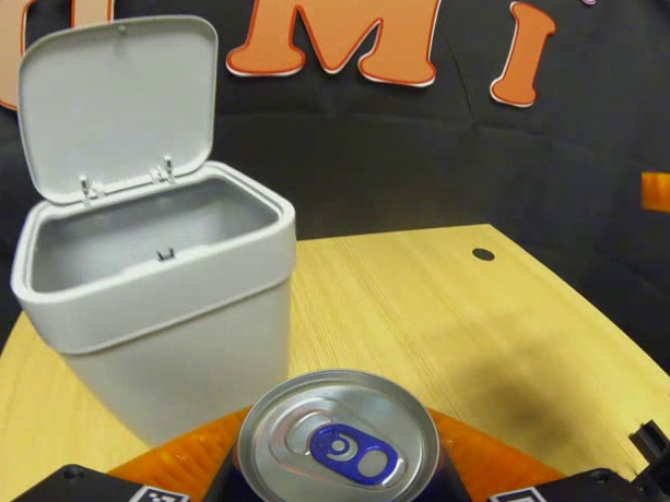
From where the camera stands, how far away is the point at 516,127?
0.72 meters

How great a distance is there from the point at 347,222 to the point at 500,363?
46.3 cm

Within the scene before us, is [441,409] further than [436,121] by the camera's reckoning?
No

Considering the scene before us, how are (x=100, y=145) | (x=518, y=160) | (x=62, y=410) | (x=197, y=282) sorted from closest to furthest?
(x=197, y=282)
(x=100, y=145)
(x=62, y=410)
(x=518, y=160)

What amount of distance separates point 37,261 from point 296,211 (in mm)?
537

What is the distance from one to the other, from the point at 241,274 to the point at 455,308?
0.50 m

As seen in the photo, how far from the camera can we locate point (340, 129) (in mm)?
602

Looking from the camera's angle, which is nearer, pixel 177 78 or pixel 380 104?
pixel 177 78

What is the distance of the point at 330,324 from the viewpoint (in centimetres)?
57.1

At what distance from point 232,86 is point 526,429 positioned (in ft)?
2.38

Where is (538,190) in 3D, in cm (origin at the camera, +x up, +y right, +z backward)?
(21.3, 59.8, -89.8)

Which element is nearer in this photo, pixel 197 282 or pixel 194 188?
pixel 197 282

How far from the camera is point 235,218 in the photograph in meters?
0.36

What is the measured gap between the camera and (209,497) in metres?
0.07

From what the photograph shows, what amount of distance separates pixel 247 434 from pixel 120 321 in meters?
0.13

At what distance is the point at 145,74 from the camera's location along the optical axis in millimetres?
268

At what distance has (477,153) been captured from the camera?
0.74 meters

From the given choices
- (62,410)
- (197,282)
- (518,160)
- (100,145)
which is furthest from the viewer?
(518,160)

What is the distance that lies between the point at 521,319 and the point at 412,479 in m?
0.61

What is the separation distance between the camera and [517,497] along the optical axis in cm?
5.6

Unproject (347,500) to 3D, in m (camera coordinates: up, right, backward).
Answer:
(-0.085, 0.004, -0.081)

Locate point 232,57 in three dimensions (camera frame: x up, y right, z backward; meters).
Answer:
(0.336, -0.152, -0.438)

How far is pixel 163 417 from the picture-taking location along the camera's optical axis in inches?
10.06
